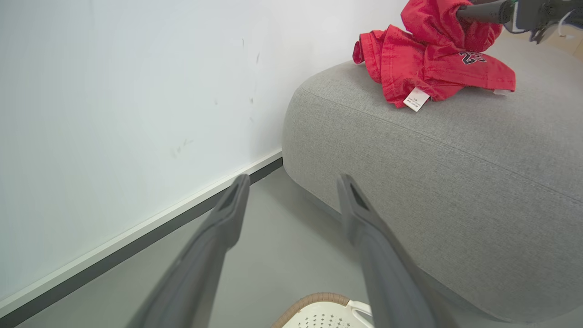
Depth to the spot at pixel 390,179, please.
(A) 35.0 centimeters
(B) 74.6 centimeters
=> (A) 35.0 centimeters
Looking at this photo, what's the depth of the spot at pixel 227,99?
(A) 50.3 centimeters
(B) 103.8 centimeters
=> (A) 50.3 centimeters
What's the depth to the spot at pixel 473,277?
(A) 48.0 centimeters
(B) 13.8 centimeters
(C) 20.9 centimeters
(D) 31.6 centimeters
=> (D) 31.6 centimeters
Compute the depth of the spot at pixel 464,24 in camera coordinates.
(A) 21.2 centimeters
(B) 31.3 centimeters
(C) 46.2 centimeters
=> (B) 31.3 centimeters
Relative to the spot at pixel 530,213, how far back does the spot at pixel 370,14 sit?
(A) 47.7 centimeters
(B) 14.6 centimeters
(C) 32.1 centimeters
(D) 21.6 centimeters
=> (A) 47.7 centimeters
